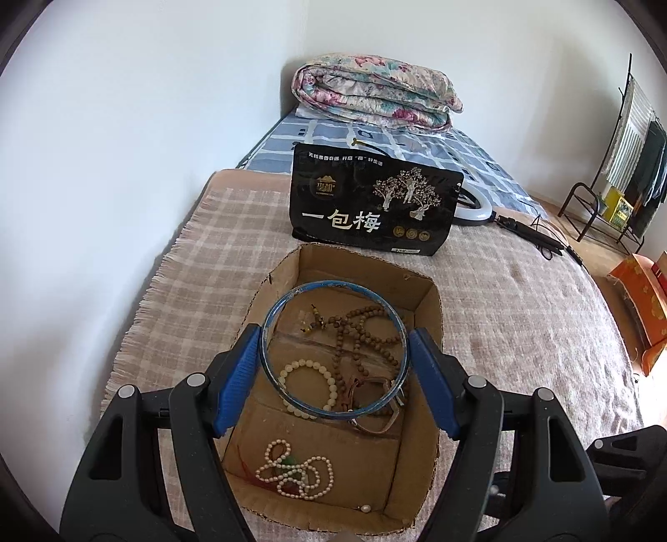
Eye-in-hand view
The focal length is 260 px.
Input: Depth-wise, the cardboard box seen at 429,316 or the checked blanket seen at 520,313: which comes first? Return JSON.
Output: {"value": "cardboard box"}
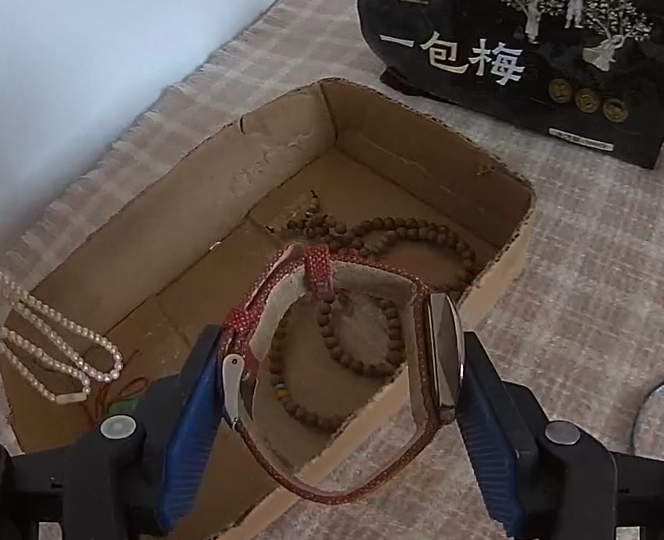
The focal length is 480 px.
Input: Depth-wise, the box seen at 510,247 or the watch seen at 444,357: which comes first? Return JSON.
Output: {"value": "watch"}
